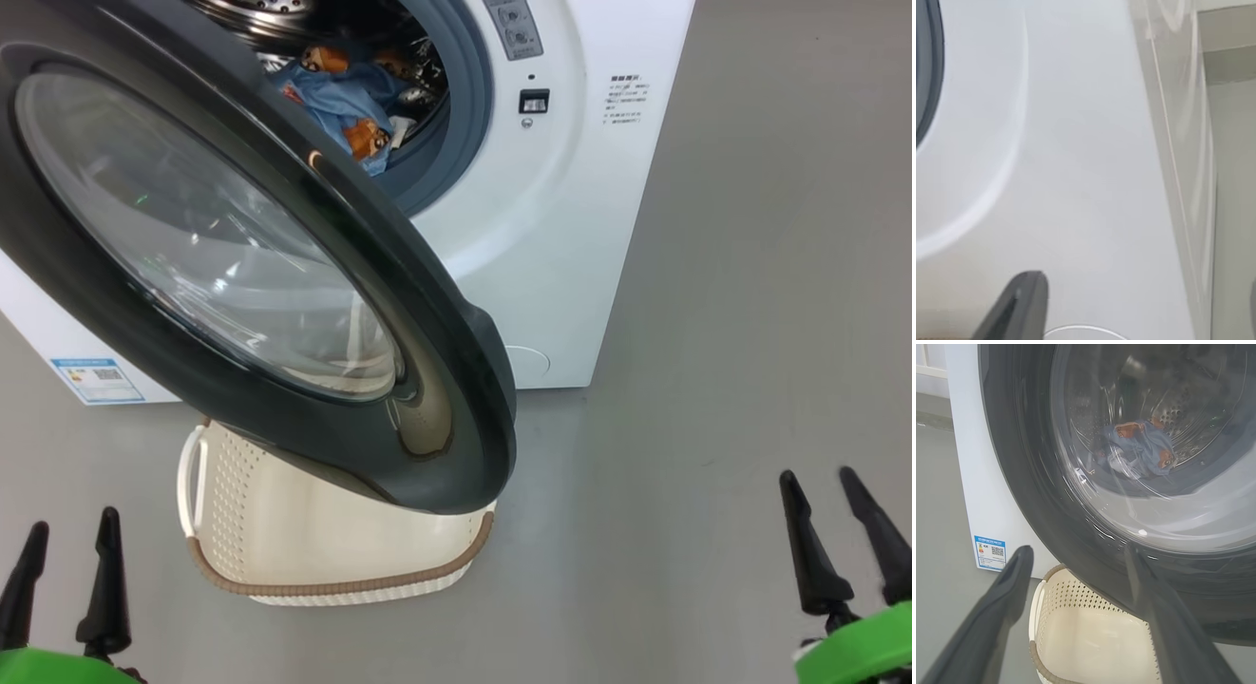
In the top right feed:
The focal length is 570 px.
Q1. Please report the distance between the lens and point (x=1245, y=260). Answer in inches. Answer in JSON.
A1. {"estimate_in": 26.7}

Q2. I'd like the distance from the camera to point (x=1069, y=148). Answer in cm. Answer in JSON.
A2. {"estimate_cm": 39.0}

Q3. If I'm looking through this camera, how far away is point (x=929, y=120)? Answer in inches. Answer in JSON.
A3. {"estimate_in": 16.8}

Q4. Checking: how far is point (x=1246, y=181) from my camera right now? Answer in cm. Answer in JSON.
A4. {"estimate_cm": 80.8}

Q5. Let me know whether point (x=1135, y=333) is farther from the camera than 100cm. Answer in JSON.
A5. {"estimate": false}

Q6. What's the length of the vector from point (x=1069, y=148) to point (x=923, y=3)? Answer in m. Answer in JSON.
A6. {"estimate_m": 0.132}

